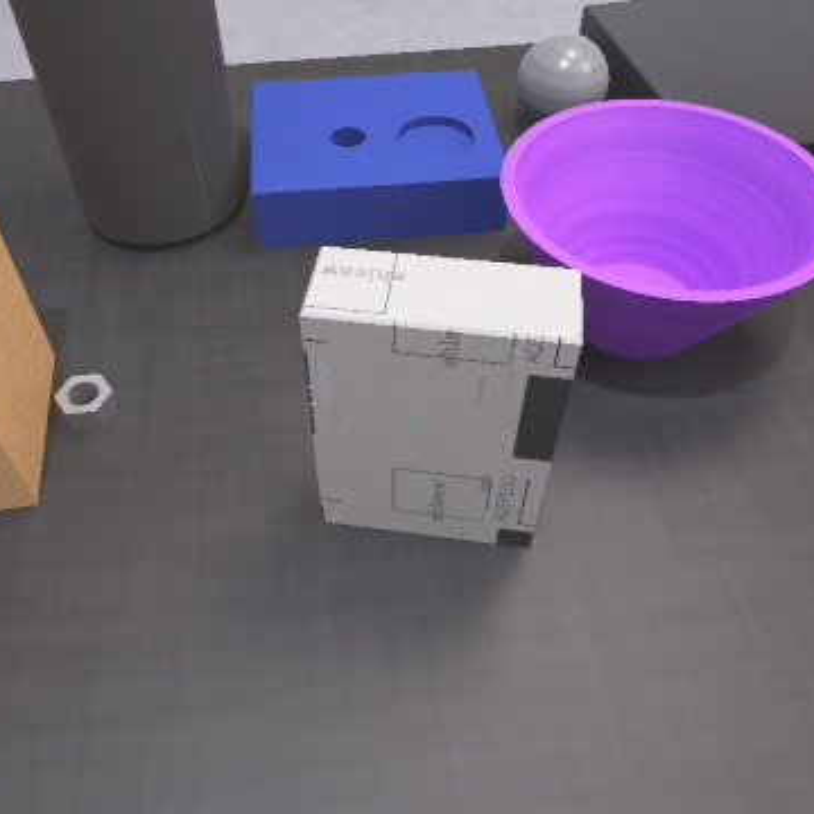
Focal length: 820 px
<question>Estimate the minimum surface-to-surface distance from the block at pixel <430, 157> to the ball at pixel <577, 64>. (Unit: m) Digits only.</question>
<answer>0.018</answer>
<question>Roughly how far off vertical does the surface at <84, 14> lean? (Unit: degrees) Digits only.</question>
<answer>0</answer>
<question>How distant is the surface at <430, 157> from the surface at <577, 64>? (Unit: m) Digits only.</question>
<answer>0.078</answer>
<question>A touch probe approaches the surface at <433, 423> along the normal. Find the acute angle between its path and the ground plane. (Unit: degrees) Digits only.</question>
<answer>0</answer>
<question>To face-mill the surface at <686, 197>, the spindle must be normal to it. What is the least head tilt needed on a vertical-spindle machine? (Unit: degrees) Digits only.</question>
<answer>61</answer>
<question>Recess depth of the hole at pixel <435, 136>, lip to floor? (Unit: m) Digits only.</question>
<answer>0.004</answer>
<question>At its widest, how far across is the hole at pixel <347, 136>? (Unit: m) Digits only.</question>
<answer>0.014</answer>
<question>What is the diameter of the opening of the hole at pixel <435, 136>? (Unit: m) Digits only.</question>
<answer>0.030</answer>
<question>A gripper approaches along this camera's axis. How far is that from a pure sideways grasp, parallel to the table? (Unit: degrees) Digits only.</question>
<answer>50</answer>
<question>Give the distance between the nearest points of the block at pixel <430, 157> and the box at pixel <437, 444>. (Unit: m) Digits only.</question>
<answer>0.106</answer>
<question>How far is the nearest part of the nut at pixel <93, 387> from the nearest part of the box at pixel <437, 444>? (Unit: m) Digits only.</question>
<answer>0.076</answer>
